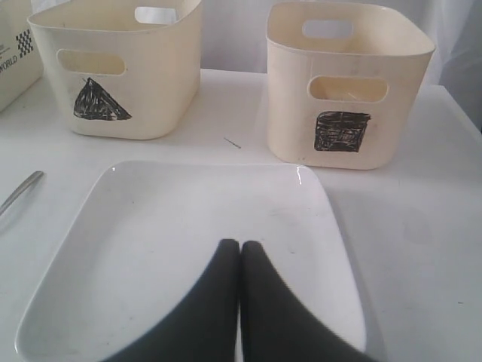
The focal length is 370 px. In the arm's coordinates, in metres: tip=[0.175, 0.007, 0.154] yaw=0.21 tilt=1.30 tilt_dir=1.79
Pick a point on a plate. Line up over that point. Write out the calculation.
Plate: at (188, 218)
Going straight down, the gripper lands: below the picture
Gap right in the picture ≈ -0.057 m
Gap up in the picture ≈ 0.206 m
Picture right, in the arm's axes = (cos(yaw), sin(yaw)) = (cos(0.21), sin(0.21)) = (0.978, 0.208)
Picture up, in the arm's axes = (-sin(yaw), cos(yaw)) = (-0.208, 0.978)
Move = gap right × picture right + gap up × picture up = -0.057 × (0.978, 0.208) + 0.206 × (-0.208, 0.978) = (-0.099, 0.190) m
Goal = tip + move = (0.175, 0.007) + (-0.099, 0.190) = (0.076, 0.197) m
Distance to move = √((-0.099)² + 0.190²) = 0.214 m
Lined up before the move (within 0.02 m)? 0.214 ≥ 0.02, so no
